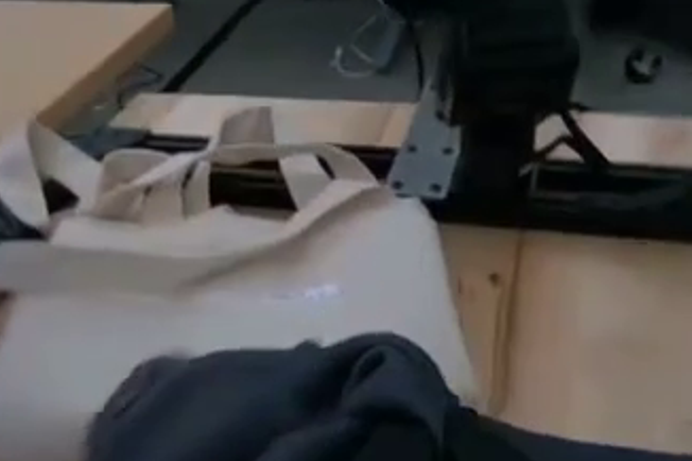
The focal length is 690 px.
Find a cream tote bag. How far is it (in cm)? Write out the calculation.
Position in the image: (166, 275)
Endpoints: (14, 302), (437, 236)
Span in the image = sqrt((437 - 14)^2 + (302 - 236)^2) = 428 px
True span: about 28.7 cm
Depth = focal length * true span / span in the image = 690 * 28.7 / 428 = 46.3 cm
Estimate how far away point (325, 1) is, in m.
3.36
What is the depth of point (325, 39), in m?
3.02
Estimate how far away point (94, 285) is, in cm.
46.6
